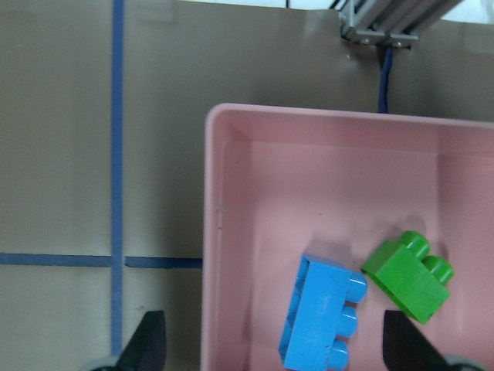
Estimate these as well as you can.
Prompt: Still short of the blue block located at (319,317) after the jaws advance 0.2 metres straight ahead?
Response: No.

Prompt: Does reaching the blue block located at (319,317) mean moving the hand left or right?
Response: Right.

